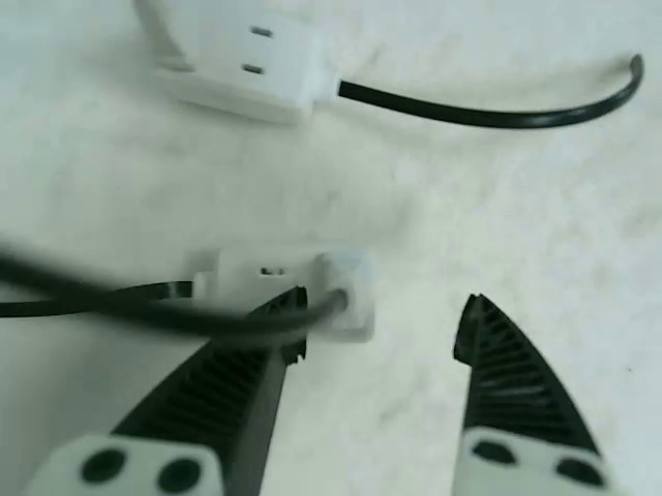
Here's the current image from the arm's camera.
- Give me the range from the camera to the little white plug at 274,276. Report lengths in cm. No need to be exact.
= 15
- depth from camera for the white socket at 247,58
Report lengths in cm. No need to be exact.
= 14
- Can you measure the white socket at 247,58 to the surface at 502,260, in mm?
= 104
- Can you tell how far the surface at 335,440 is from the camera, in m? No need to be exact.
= 0.15
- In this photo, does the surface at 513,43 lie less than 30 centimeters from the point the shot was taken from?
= Yep.
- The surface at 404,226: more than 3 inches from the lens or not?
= Yep.
